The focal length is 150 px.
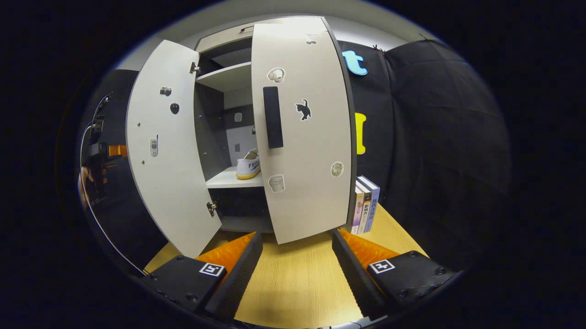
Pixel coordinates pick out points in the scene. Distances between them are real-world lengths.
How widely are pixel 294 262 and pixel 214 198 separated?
0.401 meters

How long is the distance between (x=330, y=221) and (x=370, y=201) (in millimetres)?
188

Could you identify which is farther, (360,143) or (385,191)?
(385,191)

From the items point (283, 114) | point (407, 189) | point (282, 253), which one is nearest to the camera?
point (283, 114)

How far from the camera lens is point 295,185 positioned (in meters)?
0.384

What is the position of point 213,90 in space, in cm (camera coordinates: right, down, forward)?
(-36.2, -39.6, 49.1)

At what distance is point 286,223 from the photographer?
0.417 m

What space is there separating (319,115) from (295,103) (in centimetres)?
6.9

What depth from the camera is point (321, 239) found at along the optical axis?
53.5 cm

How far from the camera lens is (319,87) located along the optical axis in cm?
32.1

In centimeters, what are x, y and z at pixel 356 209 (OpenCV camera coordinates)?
(24.6, 18.0, 51.2)

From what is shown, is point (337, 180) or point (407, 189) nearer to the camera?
point (337, 180)

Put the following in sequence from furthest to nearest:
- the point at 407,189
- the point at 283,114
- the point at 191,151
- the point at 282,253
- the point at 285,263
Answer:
the point at 407,189 → the point at 282,253 → the point at 285,263 → the point at 191,151 → the point at 283,114

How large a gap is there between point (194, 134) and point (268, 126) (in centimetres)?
29.1

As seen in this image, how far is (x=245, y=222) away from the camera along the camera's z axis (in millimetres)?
512

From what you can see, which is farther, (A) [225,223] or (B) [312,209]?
(A) [225,223]

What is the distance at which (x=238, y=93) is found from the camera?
60.0 cm

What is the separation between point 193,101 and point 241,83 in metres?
0.256

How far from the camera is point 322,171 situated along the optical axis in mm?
389

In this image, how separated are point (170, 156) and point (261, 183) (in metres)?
0.283

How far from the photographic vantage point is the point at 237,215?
0.557m

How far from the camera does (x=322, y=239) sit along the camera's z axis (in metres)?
0.535

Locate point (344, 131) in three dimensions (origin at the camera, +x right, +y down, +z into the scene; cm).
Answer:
(14.0, -11.5, 37.0)
